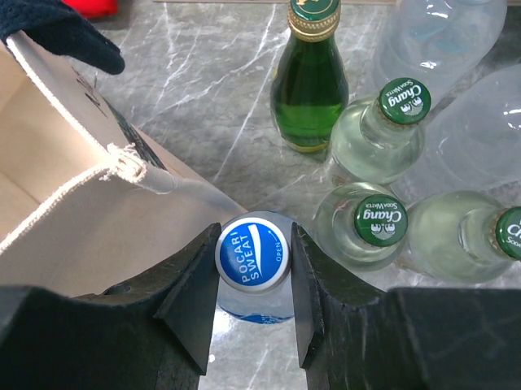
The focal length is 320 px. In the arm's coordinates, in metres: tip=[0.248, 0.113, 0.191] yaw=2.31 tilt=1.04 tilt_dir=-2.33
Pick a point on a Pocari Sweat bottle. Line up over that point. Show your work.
Pocari Sweat bottle: pixel (252, 249)
Going straight down, the gripper lands at: (255, 232)
Error right in the picture ≈ 0.002 m
Error up in the picture ≈ -0.008 m
Picture right, in the arm's axes = (cos(yaw), sin(yaw)) = (cos(2.31), sin(2.31)) = (-0.674, 0.739)
Picture up, in the arm's axes = (-sin(yaw), cos(yaw)) = (-0.739, -0.674)
Move = error right × picture right + error up × picture up = 0.002 × (-0.674, 0.739) + (-0.008) × (-0.739, -0.674) = (0.005, 0.007) m
Goal = tip + move = (0.248, 0.113) + (0.005, 0.007) = (0.253, 0.120) m
Distance to move = √(0.005² + 0.007²) = 0.009 m
Already lined up (within 0.02 m)? 0.009 < 0.02, so yes
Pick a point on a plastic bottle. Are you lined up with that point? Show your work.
Plastic bottle: pixel (433, 41)
Going straight down, the gripper lands at: (255, 232)
Error right in the picture ≈ 0.096 m
Error up in the picture ≈ 0.109 m
Picture right, in the arm's axes = (cos(yaw), sin(yaw)) = (cos(2.31), sin(2.31)) = (-0.674, 0.739)
Picture up, in the arm's axes = (-sin(yaw), cos(yaw)) = (-0.739, -0.674)
Move = error right × picture right + error up × picture up = 0.096 × (-0.674, 0.739) + 0.109 × (-0.739, -0.674) = (-0.145, -0.003) m
Goal = tip + move = (0.248, 0.113) + (-0.145, -0.003) = (0.103, 0.110) m
Distance to move = √((-0.145)² + (-0.003)²) = 0.145 m
Lined up (within 0.02 m)? 0.145 ≥ 0.02, so no
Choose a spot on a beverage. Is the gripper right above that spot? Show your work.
Beverage: pixel (377, 136)
Going straight down, the gripper lands at: (255, 232)
Error right in the picture ≈ 0.066 m
Error up in the picture ≈ 0.060 m
Picture right, in the arm's axes = (cos(yaw), sin(yaw)) = (cos(2.31), sin(2.31)) = (-0.674, 0.739)
Picture up, in the arm's axes = (-sin(yaw), cos(yaw)) = (-0.739, -0.674)
Move = error right × picture right + error up × picture up = 0.066 × (-0.674, 0.739) + 0.060 × (-0.739, -0.674) = (-0.089, 0.008) m
Goal = tip + move = (0.248, 0.113) + (-0.089, 0.008) = (0.159, 0.121) m
Distance to move = √((-0.089)² + 0.008²) = 0.089 m
Lined up (within 0.02 m)? 0.089 ≥ 0.02, so no
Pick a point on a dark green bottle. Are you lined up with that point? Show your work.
Dark green bottle: pixel (310, 88)
Going straight down, the gripper lands at: (255, 232)
Error right in the picture ≈ 0.027 m
Error up in the picture ≈ 0.102 m
Picture right, in the arm's axes = (cos(yaw), sin(yaw)) = (cos(2.31), sin(2.31)) = (-0.674, 0.739)
Picture up, in the arm's axes = (-sin(yaw), cos(yaw)) = (-0.739, -0.674)
Move = error right × picture right + error up × picture up = 0.027 × (-0.674, 0.739) + 0.102 × (-0.739, -0.674) = (-0.094, -0.049) m
Goal = tip + move = (0.248, 0.113) + (-0.094, -0.049) = (0.154, 0.064) m
Distance to move = √((-0.094)² + (-0.049)²) = 0.106 m
Lined up (within 0.02 m)? 0.106 ≥ 0.02, so no
